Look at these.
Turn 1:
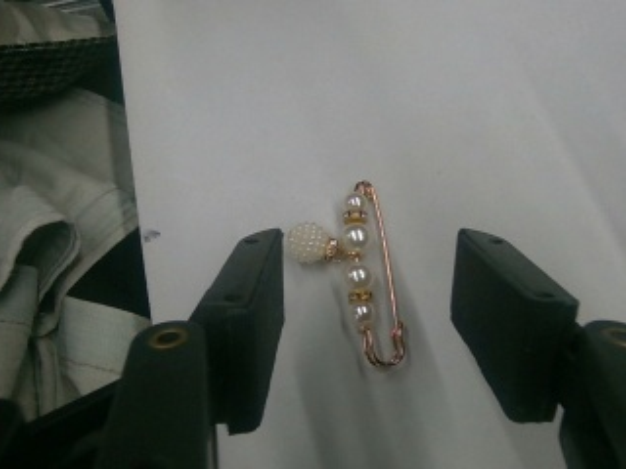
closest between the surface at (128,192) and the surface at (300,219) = the surface at (300,219)
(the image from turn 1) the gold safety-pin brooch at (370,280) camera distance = 130 mm
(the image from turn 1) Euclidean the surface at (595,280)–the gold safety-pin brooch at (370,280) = 70 mm
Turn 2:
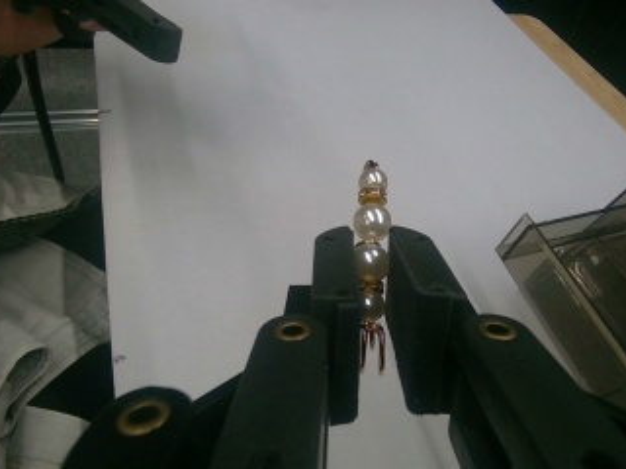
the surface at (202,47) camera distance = 397 mm
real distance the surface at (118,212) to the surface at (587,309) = 262 mm
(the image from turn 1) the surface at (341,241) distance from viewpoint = 137 mm
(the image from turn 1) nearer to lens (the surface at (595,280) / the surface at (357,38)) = the surface at (595,280)
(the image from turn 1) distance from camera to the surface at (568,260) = 131 mm
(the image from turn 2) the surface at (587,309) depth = 170 mm
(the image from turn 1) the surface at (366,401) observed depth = 120 mm
